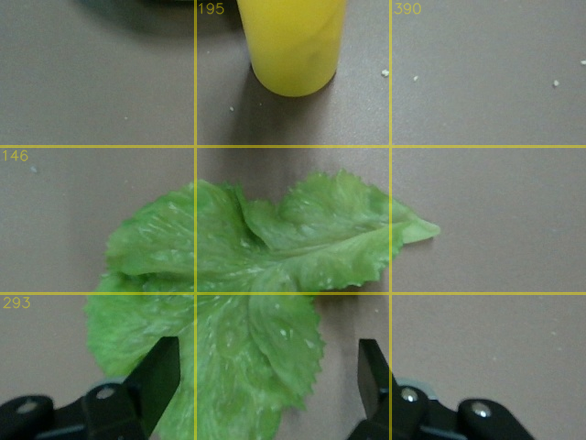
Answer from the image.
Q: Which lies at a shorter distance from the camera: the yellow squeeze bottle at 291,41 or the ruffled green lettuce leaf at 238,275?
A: Out of the yellow squeeze bottle at 291,41 and the ruffled green lettuce leaf at 238,275, closest to the camera is the yellow squeeze bottle.
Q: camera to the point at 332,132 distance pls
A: The camera sees the point at 332,132 at a depth of 7.4 inches.
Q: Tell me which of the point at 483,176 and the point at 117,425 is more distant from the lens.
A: For the point at 483,176 versus the point at 117,425, the deeper object is the point at 483,176.
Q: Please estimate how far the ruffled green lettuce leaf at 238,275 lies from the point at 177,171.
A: The ruffled green lettuce leaf at 238,275 and the point at 177,171 are 2.7 inches apart.
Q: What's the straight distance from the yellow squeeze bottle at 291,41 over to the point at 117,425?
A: The distance separating the yellow squeeze bottle at 291,41 and the point at 117,425 is roughly 5.5 inches.
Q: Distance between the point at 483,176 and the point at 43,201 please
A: A string stretched from the point at 483,176 to the point at 43,201 would measure 9.2 inches.
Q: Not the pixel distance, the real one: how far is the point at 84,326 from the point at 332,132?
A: The Euclidean distance from the point at 84,326 to the point at 332,132 measures 6.4 inches.
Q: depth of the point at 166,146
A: The estimated depth of the point at 166,146 from the camera is 7.6 inches.
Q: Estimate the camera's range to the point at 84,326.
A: From the lens, the point at 84,326 is about 6.9 inches away.
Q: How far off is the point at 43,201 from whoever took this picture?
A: In this image, the depth of the point at 43,201 is roughly 7.5 inches.
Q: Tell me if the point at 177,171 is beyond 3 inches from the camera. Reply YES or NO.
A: YES
